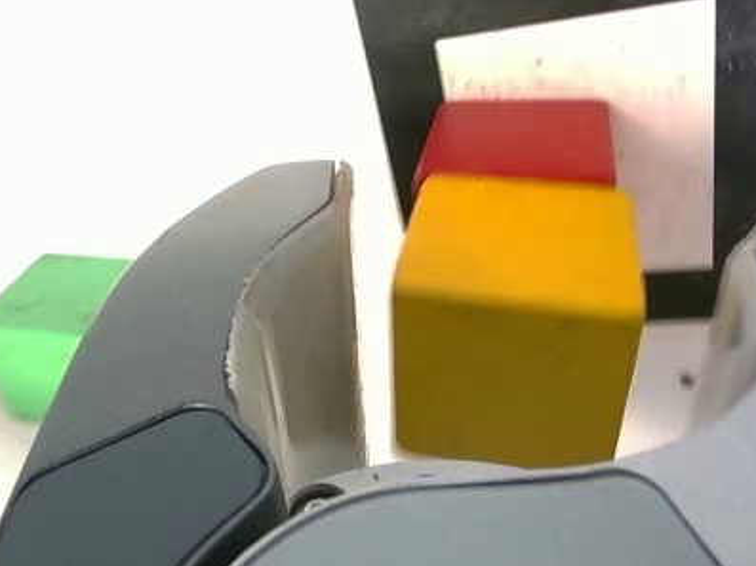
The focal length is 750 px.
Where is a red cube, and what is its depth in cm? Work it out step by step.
Location: (534, 138)
Edge pixels: (423, 149), (611, 139)
Size in pixels = √((611 − 423)² + (149 − 139)²) = 188 px
Physical size ≈ 4.0 cm
Depth = focal length × physical size / size in pixels = 750 × 4.0 / 188 = 16.0 cm
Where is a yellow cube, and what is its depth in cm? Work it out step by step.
Location: (517, 284)
Edge pixels: (393, 312), (641, 332)
Size in pixels = √((641 − 393)² + (332 − 312)²) = 249 px
Physical size ≈ 3.9 cm
Depth = focal length × physical size / size in pixels = 750 × 3.9 / 249 = 11.7 cm
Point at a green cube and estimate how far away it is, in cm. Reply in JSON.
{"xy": [31, 332], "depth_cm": 21.2}
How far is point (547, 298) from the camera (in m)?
0.118
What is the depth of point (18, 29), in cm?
20.4
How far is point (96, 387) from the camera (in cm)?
7.7
